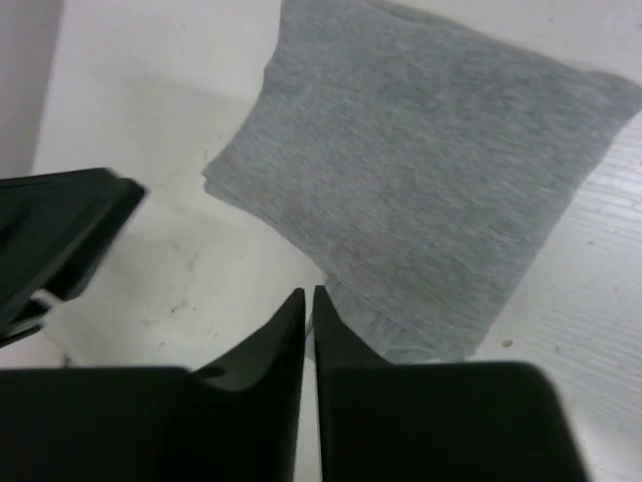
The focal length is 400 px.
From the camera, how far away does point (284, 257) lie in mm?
296

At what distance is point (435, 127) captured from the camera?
0.796 ft

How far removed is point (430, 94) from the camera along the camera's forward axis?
24.4 centimetres

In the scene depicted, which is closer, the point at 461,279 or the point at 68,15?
the point at 461,279

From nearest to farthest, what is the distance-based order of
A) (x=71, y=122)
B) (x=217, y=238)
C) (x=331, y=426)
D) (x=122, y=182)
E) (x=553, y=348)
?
(x=331, y=426) < (x=122, y=182) < (x=553, y=348) < (x=217, y=238) < (x=71, y=122)

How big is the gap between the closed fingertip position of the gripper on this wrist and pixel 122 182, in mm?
105

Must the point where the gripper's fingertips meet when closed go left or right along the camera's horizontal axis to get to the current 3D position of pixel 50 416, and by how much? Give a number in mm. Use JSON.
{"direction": "left", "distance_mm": 17}

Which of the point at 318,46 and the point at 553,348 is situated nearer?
the point at 553,348

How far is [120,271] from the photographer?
39.0cm

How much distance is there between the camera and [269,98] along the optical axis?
303 millimetres

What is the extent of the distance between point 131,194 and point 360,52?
0.571 ft

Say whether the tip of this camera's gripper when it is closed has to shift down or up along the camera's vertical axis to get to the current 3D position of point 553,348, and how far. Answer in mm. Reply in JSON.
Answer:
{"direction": "down", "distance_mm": 37}

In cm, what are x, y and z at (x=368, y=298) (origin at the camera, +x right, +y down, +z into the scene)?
(3.1, 3.6, 26.3)

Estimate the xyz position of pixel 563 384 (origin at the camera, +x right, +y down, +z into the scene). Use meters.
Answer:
(0.129, 0.075, 0.210)

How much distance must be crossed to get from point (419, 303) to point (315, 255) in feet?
0.266

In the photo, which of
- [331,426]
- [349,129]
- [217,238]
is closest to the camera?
[331,426]

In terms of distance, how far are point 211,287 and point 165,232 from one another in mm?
74

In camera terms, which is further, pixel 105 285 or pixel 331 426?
pixel 105 285

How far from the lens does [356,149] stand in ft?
0.878

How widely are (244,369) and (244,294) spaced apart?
0.243m

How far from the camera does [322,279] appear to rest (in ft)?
0.922

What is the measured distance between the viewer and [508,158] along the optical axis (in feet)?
0.733

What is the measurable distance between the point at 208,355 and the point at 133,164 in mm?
200

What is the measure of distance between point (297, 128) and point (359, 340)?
0.225 m

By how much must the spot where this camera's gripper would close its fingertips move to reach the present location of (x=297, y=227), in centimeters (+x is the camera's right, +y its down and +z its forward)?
(-1.4, -3.2, 14.2)

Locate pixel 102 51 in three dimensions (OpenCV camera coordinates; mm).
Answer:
(-232, -203, 411)

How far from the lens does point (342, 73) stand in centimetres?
27.3
